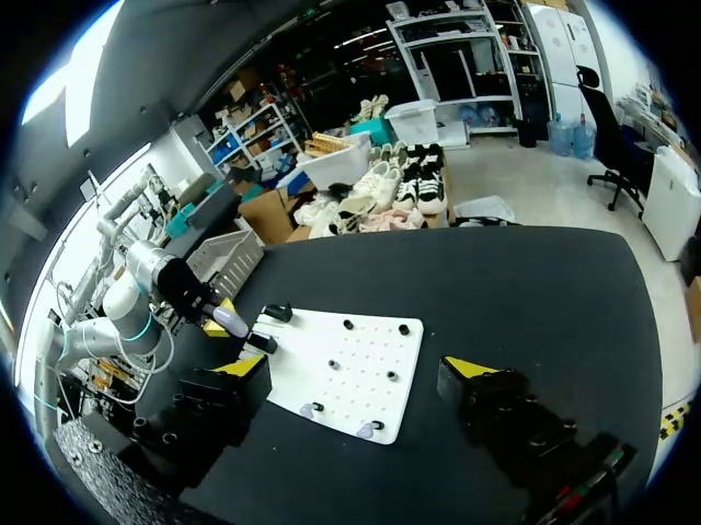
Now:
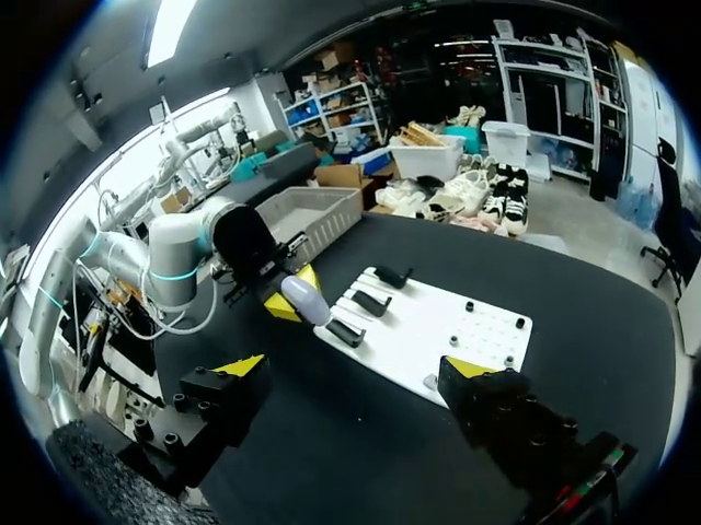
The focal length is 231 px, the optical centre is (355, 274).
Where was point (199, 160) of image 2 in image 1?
[138, 225]
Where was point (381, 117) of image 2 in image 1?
[298, 133]
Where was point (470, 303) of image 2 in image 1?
[347, 321]
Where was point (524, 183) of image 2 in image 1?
[437, 157]
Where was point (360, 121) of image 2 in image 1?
[279, 142]
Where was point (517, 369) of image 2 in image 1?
[405, 381]
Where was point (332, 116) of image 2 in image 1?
[252, 144]
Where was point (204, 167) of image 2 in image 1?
[145, 230]
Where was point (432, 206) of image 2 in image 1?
[341, 214]
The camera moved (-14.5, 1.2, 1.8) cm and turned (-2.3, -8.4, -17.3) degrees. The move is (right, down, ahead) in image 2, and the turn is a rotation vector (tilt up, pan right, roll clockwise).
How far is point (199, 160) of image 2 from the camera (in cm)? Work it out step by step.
In image 1: (138, 225)
Lens distortion: too large to triangulate
Depth ≈ 279.2 cm
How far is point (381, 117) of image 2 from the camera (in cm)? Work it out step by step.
In image 1: (298, 133)
Lens distortion: too large to triangulate
Depth ≈ 295.2 cm
